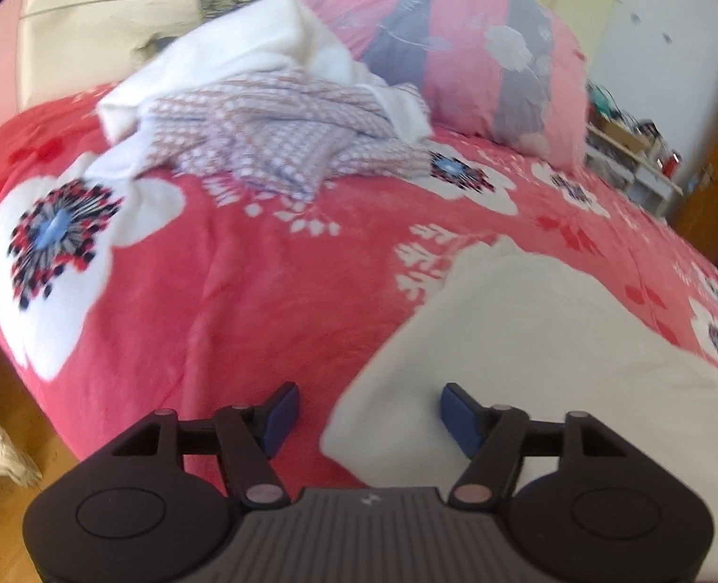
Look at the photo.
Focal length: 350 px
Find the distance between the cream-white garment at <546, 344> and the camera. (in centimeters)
approx. 21.1 centimeters
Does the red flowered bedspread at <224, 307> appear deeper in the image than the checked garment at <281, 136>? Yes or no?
no
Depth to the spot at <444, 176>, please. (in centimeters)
approx. 46.8 centimeters
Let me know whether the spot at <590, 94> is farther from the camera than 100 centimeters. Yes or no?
yes
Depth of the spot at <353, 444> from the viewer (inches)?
approx. 5.3 inches
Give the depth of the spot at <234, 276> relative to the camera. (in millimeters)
approx. 195 millimeters
